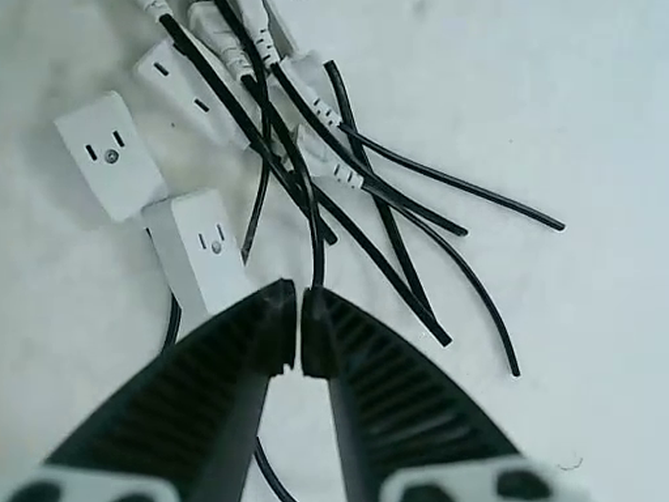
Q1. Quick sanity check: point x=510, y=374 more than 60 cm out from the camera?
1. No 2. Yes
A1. 1

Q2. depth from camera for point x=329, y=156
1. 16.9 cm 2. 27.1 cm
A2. 2

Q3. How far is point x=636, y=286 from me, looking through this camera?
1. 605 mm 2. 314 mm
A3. 2

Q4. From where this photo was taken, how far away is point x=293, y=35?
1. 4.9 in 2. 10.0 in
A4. 2

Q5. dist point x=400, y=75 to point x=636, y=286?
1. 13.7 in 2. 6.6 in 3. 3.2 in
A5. 2

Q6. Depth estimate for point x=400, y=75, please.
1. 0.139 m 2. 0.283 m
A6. 2

